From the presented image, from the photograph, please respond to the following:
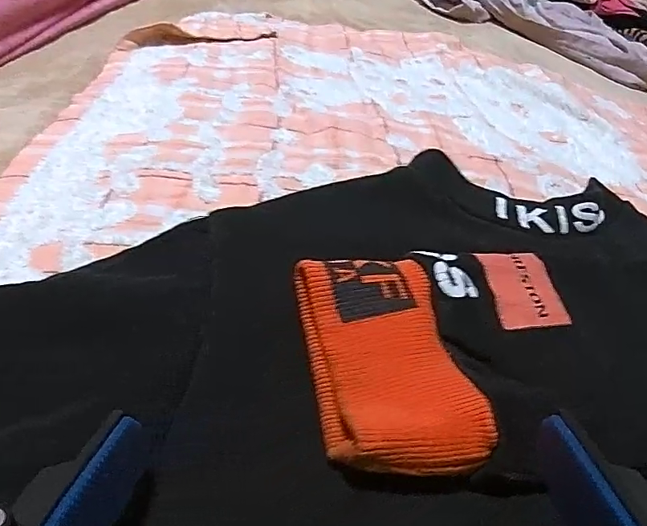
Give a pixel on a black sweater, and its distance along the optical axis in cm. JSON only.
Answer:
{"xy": [620, 351], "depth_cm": 19.9}

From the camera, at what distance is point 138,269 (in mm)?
190

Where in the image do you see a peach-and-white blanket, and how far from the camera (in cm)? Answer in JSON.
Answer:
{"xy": [307, 110], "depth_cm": 34.8}

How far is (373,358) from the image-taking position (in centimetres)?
17.0

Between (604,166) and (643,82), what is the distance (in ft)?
1.764

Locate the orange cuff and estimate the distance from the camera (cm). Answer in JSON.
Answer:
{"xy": [391, 375], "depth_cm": 16.5}

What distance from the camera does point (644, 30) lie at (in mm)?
1286

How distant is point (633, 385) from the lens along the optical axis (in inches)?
7.28

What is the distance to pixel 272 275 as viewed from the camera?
191mm

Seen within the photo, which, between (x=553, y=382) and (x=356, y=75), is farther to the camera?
(x=356, y=75)

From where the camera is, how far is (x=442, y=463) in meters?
0.139

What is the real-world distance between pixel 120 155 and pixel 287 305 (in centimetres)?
15.8

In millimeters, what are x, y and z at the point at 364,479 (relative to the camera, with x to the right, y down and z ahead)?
(12, 66, 141)

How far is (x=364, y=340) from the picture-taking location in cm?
17.5

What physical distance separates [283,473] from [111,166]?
0.202 meters

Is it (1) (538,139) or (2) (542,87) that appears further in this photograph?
(2) (542,87)

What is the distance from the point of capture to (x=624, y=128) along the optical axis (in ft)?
1.653

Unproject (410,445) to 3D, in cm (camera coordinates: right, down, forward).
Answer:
(2.5, 5.3, 13.6)

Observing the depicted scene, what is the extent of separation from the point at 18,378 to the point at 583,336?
0.230 meters
